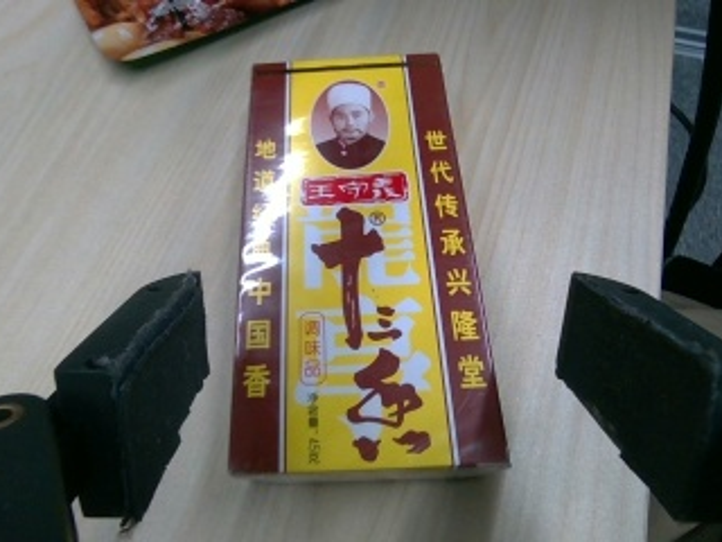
| camera range to the spot at <614, 39> (millimeters) | 189 |
| est. distance the spot at <614, 39> to the spot at <641, 486> (millimeters) | 159 |
| the spot at <700, 278> z distance from camera (millimeters) | 284 |
| direct distance the spot at <456, 197>–the spot at <655, 353> (millimeters) | 65 |
| more distant of the spot at <456, 197> / the spot at <655, 353> | spot at <456, 197> |
| depth to the spot at <641, 486> (millimeters) | 122 |
| sensor-to-spot at <168, 41> distance (millimeters) | 177 |
| the spot at <700, 278> ↔ the spot at <82, 123> distance (millimeters) | 320 |
